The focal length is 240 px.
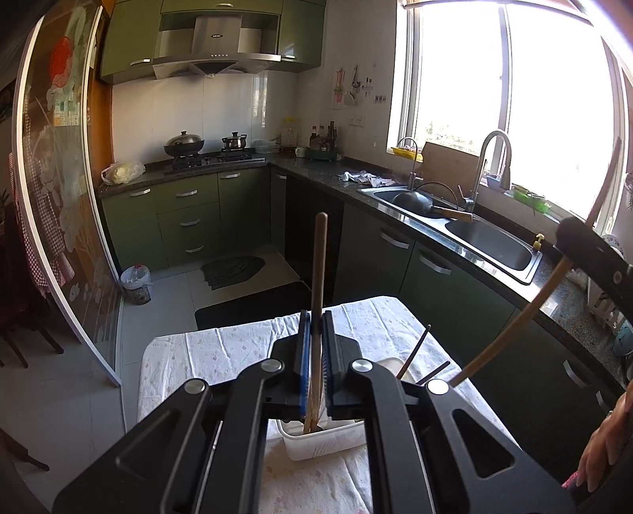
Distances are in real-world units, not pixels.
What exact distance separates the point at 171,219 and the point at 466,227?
1.77 meters

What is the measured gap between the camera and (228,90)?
165.7 centimetres

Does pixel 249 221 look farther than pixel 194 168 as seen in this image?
Yes

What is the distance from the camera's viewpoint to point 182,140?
1405 mm

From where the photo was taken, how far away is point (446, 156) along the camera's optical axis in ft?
3.58

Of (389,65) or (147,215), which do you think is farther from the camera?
(147,215)

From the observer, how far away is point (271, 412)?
2.59 inches

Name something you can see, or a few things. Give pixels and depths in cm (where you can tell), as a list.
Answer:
- wooden chopstick [319,269]
- white utensil caddy [325,443]: 20.3 cm
- white flowered cloth [222,356]: 40.5 cm
- glass sliding door [59,198]
- steel sink [467,229]: 91.4 cm

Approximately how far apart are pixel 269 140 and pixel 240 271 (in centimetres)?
126.2

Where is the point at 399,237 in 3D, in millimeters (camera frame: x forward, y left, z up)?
(832, -304, 76)

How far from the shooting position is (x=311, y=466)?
9.74 inches

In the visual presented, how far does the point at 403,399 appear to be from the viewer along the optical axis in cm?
6.1

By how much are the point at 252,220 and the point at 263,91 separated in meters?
1.25

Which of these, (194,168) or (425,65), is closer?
(425,65)

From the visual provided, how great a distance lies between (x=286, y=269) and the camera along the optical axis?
1.89 m

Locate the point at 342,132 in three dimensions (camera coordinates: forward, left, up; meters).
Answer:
(1.734, -0.220, 0.999)

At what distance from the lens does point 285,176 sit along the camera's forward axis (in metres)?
1.51

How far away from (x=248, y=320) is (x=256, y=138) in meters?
1.63
